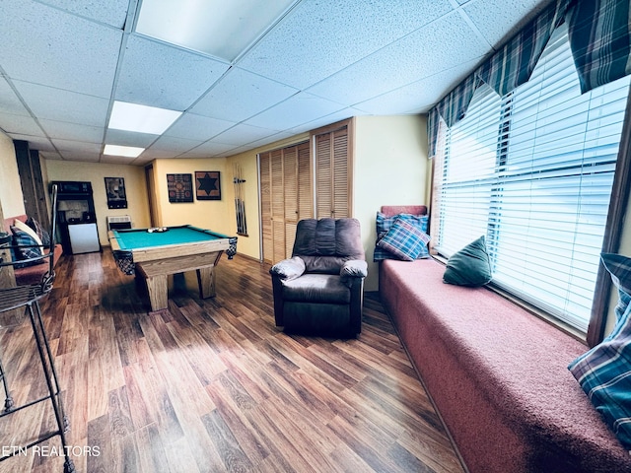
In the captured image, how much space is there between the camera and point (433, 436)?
132cm

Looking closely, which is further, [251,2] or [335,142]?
[335,142]

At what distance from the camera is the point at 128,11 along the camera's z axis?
122cm

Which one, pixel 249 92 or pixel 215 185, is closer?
pixel 249 92

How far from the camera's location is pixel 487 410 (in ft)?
3.24

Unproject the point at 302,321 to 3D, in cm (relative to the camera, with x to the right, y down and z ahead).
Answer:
(-12, 77, 225)

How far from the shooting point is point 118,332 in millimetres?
2365

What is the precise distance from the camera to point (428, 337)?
157 centimetres

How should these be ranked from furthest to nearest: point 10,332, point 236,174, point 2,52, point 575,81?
point 236,174
point 10,332
point 2,52
point 575,81

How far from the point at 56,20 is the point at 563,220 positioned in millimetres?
2834

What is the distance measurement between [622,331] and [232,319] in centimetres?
266

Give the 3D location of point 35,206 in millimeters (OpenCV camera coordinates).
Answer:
(-4770, -513, 4262)

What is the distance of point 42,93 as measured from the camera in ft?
6.88

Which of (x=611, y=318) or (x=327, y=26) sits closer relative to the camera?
(x=611, y=318)

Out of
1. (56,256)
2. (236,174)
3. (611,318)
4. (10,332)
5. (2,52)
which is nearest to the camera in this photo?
(611,318)

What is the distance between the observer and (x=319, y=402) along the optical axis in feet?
5.09

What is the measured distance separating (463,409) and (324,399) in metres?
0.79

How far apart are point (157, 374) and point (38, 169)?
18.0 feet

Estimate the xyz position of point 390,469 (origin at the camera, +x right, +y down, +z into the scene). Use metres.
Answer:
(0.35, 1.09, 1.16)

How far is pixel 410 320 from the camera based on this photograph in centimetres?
190

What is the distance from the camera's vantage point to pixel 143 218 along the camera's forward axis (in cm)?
695

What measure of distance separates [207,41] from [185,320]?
2.42m

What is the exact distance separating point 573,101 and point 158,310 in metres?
3.73
